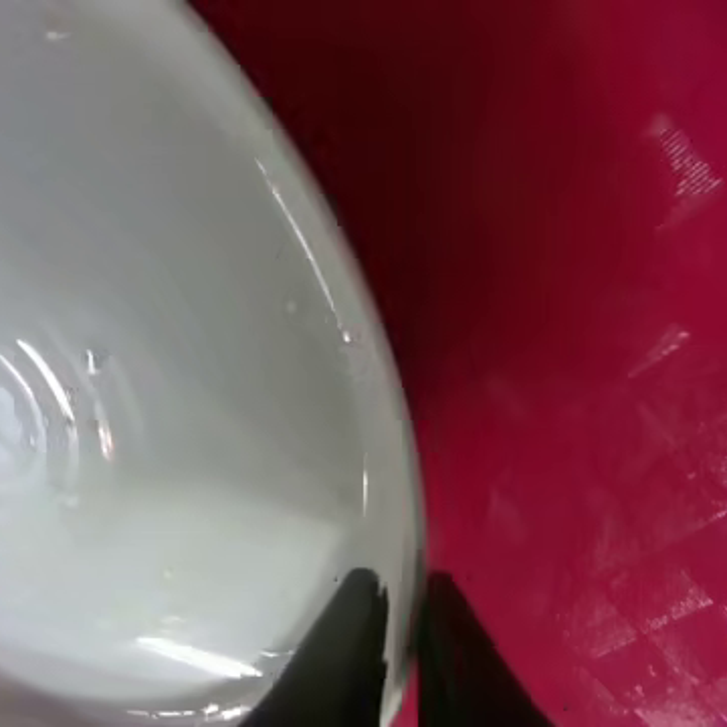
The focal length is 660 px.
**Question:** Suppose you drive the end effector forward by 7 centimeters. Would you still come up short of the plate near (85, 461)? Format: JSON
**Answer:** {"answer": false}

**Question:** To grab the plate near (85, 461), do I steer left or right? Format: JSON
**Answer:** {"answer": "left"}

